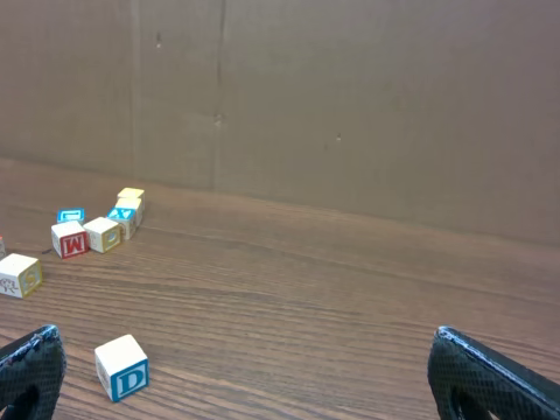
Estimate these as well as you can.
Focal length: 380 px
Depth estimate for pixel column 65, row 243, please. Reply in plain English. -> The z-distance from the camera to pixel column 65, row 243 is 40.9 cm.
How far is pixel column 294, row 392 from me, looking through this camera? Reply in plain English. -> The scene depth at pixel column 294, row 392 is 30.3 cm.
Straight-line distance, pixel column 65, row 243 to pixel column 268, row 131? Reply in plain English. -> The 3D distance between pixel column 65, row 243 and pixel column 268, row 131 comes to 33.1 cm.
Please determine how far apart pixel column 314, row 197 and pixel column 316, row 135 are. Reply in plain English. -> Measured in 3D, the distance from pixel column 314, row 197 to pixel column 316, row 135 is 10.1 cm.
